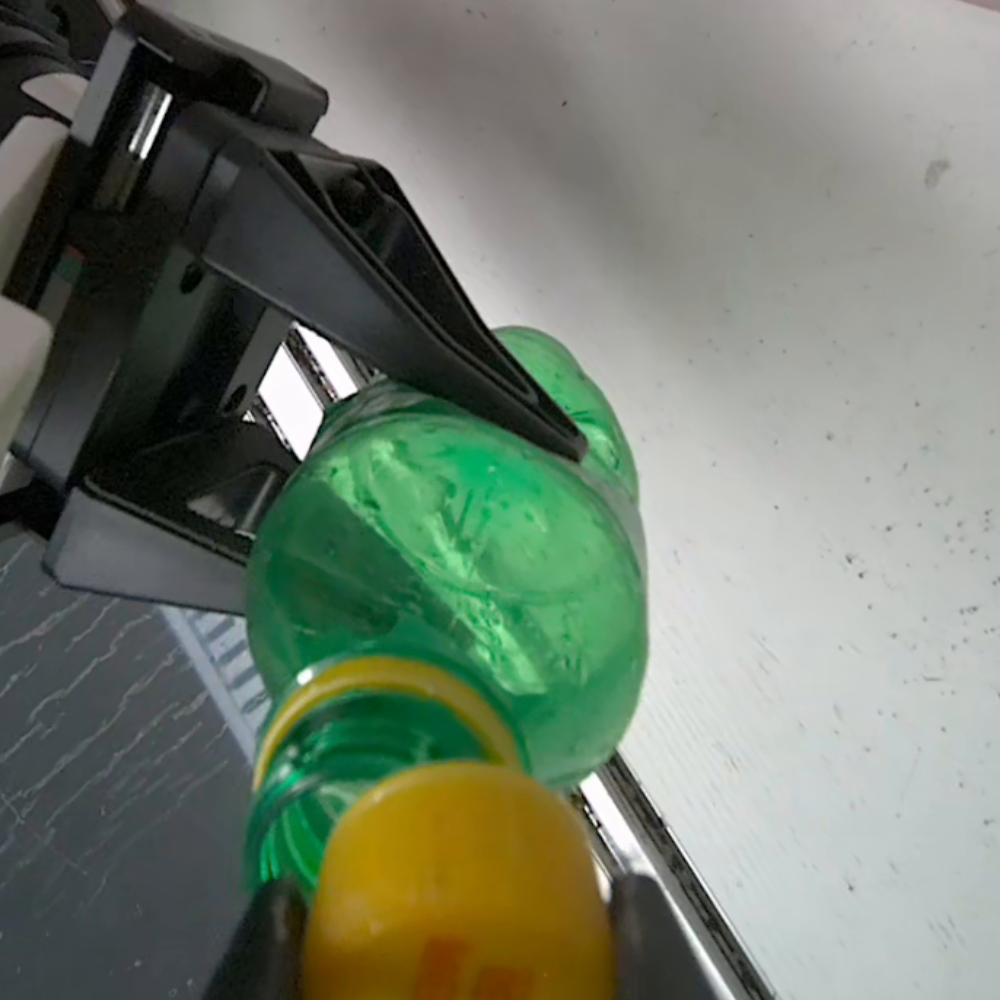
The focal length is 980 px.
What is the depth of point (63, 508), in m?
0.193
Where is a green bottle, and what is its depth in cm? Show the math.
Location: (451, 585)
Edges: (248, 606), (646, 608)
Span in pixels = √((646 - 248)² + (608 - 606)²) = 398 px
Physical span ≈ 6.1 cm
Depth = focal length · physical span / span in pixels = 980 · 6.1 / 398 = 15.0 cm
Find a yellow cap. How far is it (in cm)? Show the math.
Location: (459, 919)
Edges: (305, 948), (611, 948)
Span in pixels = 611 - 305 = 306 px
Physical span ≈ 2.6 cm
Depth = focal length · physical span / span in pixels = 980 · 2.6 / 306 = 8.3 cm
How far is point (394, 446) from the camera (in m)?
0.148
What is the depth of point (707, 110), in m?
0.380
